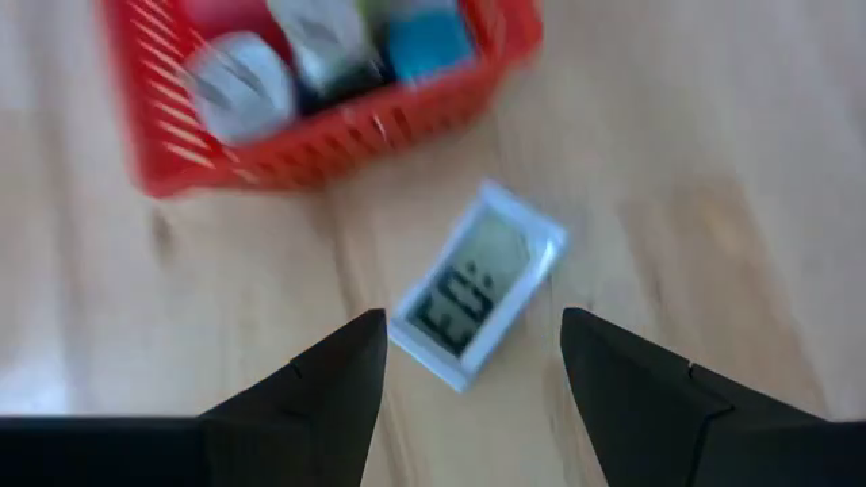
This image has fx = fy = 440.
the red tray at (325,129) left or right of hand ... Left.
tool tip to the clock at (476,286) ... 3cm.
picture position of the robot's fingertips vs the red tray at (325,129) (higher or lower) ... Lower.
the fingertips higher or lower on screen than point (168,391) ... Higher.
